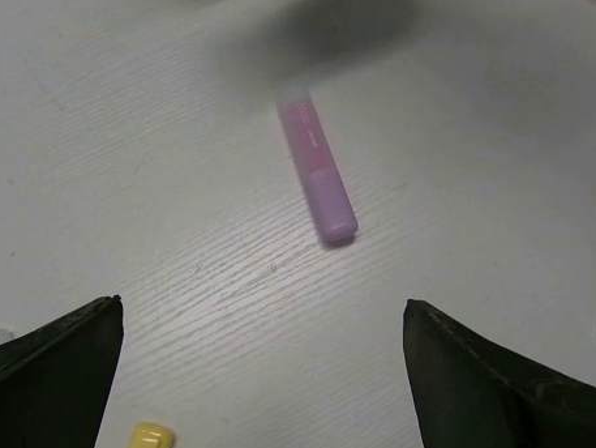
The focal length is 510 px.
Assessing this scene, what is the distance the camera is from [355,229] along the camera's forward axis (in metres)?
0.33

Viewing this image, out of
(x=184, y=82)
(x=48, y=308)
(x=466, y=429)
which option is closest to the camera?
(x=466, y=429)

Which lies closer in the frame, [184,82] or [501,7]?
[184,82]

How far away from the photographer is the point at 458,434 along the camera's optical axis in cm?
10.1

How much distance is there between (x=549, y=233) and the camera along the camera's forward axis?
34.2 cm

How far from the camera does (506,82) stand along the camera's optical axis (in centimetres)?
37.8

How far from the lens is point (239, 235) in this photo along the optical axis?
0.34 m

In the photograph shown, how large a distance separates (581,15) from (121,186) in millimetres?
361

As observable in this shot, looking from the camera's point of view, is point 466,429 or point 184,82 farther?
point 184,82

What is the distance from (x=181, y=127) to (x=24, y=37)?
144mm

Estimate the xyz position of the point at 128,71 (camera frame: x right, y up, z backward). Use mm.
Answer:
(-123, 111, -373)

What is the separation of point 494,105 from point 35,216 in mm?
326

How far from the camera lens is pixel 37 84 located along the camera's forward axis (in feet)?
1.21

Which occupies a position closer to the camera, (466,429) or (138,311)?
(466,429)

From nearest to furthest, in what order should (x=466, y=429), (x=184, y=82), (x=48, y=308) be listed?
1. (x=466, y=429)
2. (x=48, y=308)
3. (x=184, y=82)

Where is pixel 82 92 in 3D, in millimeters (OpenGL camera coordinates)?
(-155, 95, -366)

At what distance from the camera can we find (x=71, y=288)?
32.1 cm

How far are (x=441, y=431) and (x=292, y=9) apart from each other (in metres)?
0.35

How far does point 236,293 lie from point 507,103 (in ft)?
0.76

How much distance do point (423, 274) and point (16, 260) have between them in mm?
265

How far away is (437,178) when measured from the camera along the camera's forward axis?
1.156 feet

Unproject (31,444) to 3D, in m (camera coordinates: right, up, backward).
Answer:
(-0.051, -0.042, -0.093)

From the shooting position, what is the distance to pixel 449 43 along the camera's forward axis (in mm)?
387
